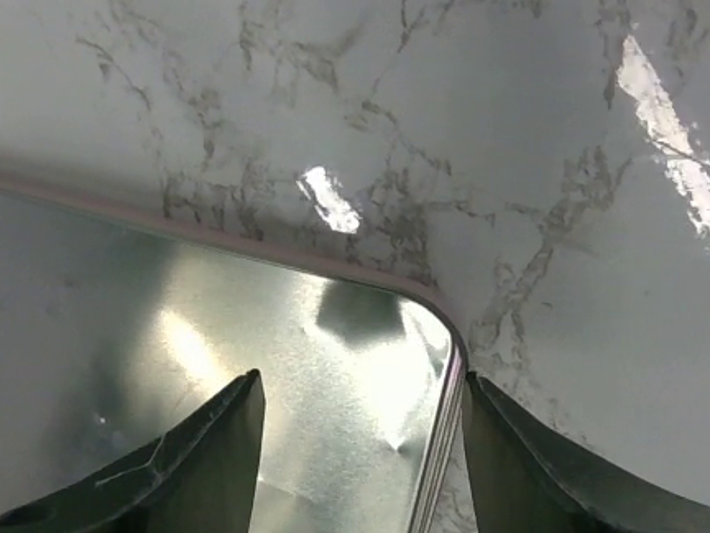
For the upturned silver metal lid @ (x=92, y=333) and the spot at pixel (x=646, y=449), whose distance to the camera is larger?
upturned silver metal lid @ (x=92, y=333)
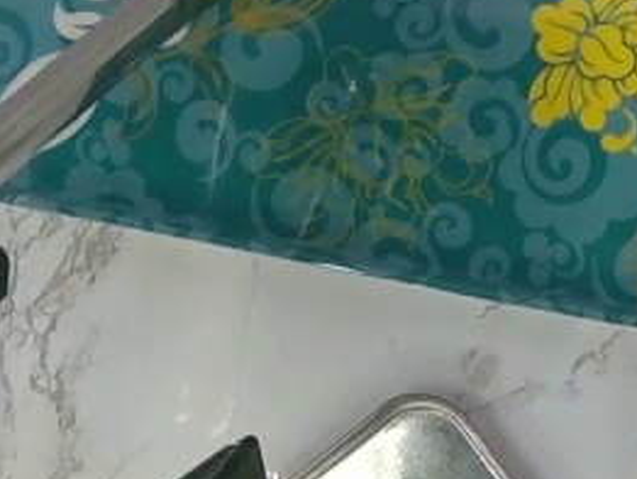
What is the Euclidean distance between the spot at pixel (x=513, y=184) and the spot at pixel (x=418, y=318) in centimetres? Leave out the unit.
5.4
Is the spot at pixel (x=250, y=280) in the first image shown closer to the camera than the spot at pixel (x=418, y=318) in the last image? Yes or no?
Yes
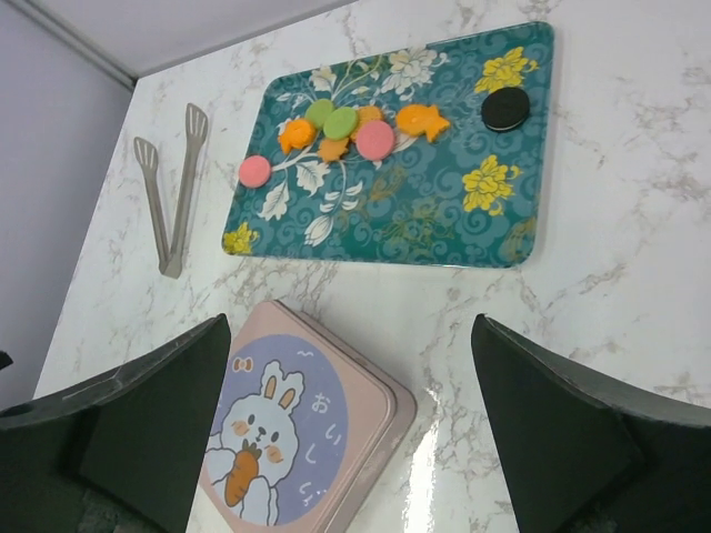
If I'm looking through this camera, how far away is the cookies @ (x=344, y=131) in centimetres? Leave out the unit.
50.1
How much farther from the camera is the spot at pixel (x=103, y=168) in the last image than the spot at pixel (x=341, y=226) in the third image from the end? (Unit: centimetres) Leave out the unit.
69.4
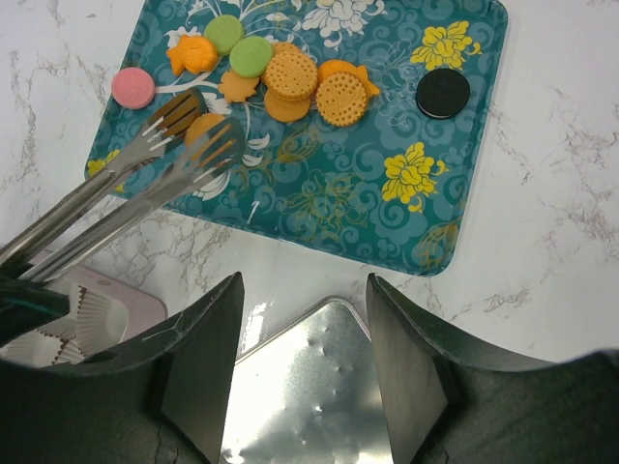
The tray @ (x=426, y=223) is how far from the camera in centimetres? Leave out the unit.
33.2
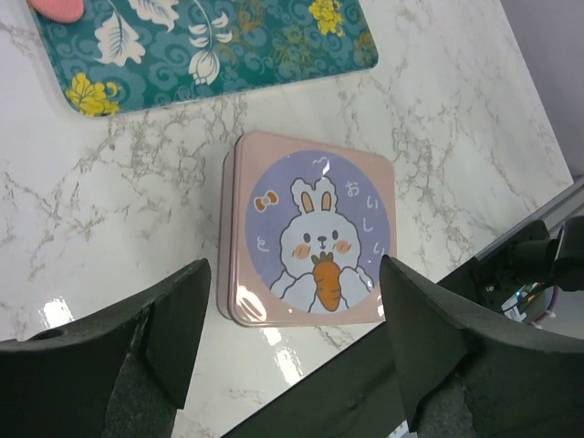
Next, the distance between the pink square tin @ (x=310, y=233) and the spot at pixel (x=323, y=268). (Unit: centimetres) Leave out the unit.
3.7
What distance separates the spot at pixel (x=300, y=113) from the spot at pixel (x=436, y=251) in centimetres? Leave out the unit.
26.4
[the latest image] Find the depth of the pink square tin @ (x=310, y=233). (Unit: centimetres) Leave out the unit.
34.6
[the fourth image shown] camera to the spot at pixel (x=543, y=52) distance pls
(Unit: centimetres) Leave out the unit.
34.1
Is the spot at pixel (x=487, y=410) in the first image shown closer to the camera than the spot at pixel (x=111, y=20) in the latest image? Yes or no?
Yes
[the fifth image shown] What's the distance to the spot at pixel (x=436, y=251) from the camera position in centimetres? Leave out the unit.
49.6
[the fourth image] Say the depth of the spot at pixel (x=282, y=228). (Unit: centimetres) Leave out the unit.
35.7
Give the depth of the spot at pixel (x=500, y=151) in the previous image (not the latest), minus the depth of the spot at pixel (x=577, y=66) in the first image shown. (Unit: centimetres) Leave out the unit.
19.5
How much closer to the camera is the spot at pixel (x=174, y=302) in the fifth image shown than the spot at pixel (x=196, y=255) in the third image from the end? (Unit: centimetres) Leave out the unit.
49.4
